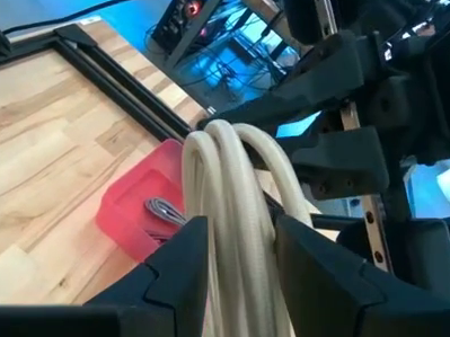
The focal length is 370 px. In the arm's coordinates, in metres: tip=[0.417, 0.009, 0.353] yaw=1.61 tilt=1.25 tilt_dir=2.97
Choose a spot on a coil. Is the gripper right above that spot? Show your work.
Coil: at (231, 168)
Going straight down, the gripper lands at: (244, 235)
Offset right in the image ≈ -0.009 m
Offset up in the image ≈ 0.018 m
Image right, in the arm's axes = (cos(yaw), sin(yaw)) = (cos(1.61), sin(1.61)) = (-0.039, 0.999)
Image up, in the arm's axes = (-sin(yaw), cos(yaw)) = (-0.999, -0.039)
Move = offset right · image right + offset up · image up = -0.009 · (-0.039, 0.999) + 0.018 · (-0.999, -0.039) = (-0.018, -0.010) m
New position = tip + move = (0.417, 0.009) + (-0.018, -0.010) = (0.399, -0.001) m
Length of the move = √((-0.018)² + (-0.010)²) = 0.021 m
Lined up (within 0.02 m)? 0.021 ≥ 0.02, so no
